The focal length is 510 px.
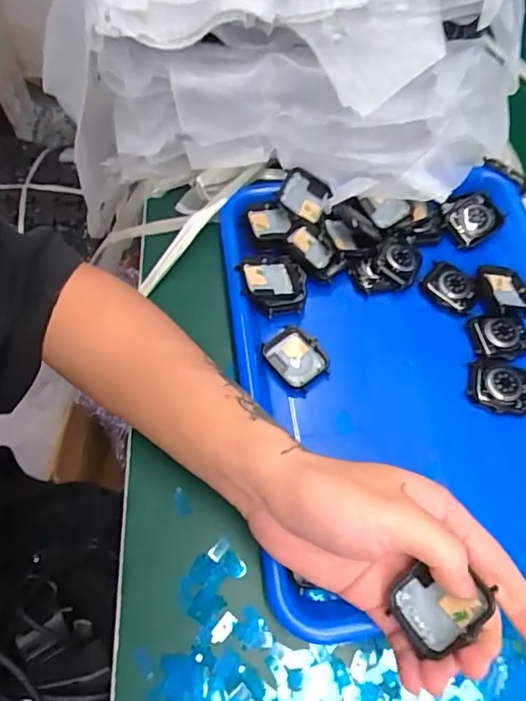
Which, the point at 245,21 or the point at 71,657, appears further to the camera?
the point at 71,657

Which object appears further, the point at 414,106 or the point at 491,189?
the point at 491,189

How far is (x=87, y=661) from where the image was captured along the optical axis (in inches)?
14.85

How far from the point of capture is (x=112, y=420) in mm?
898

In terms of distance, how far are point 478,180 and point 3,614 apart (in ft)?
1.647

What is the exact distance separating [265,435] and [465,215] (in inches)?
10.71

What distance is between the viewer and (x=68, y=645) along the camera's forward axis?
387mm

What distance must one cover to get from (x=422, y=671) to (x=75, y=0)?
0.477 m

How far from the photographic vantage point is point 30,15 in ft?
4.447

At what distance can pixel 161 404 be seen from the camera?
0.309m

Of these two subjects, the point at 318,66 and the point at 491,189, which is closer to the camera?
the point at 318,66

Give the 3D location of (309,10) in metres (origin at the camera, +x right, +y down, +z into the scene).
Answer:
(0.030, -0.221, 0.332)

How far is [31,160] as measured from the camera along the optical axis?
116.7 cm

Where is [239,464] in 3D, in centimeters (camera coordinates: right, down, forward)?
(-1.3, 6.1, 27.4)

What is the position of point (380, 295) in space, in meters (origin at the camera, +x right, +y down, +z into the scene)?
(0.093, -0.043, 0.407)

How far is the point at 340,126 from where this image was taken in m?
0.404

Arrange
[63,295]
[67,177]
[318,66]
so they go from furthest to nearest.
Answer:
[67,177] → [318,66] → [63,295]

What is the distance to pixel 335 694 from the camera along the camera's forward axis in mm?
291

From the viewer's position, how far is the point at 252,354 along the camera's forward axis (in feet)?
1.240

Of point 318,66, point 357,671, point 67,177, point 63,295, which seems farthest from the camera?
point 67,177

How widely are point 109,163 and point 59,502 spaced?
33.0 centimetres

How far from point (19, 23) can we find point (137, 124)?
53.04 inches

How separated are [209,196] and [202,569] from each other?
0.922 ft
